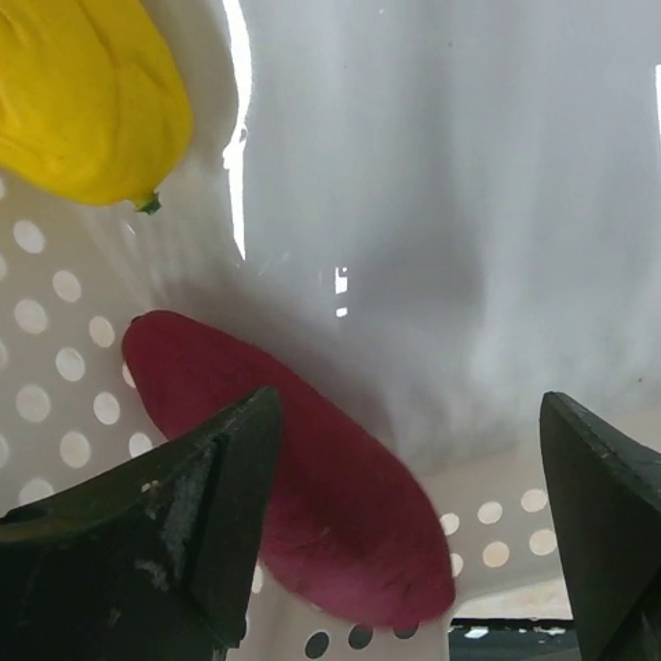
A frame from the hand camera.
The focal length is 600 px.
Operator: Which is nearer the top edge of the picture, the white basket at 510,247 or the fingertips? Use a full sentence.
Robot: The white basket at 510,247 is nearer the top of the picture than the fingertips.
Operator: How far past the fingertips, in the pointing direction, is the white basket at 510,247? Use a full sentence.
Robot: The axial distance from the jaws to the white basket at 510,247 is 1.8 inches.
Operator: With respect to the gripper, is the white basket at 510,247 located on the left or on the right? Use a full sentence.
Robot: Compared with the jaws, the white basket at 510,247 is off to the right.
